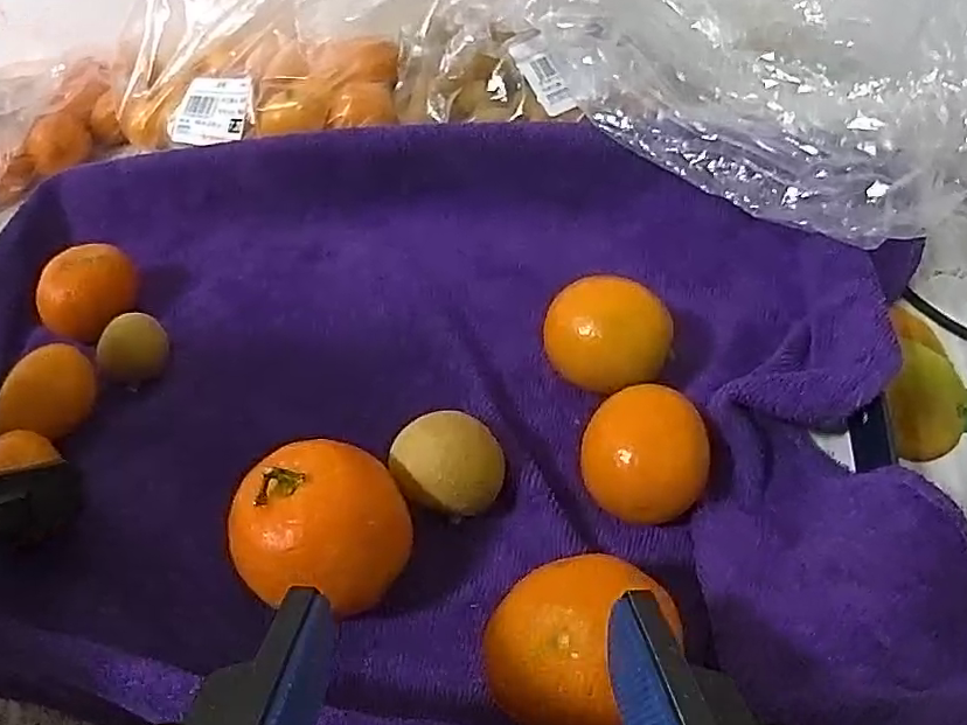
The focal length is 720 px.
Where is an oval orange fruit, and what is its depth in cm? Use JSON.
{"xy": [321, 516], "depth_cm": 15.1}
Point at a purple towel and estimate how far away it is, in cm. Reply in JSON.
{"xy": [334, 284], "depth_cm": 24.9}
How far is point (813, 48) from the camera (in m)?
0.208
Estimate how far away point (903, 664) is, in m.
0.110
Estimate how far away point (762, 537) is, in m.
0.152
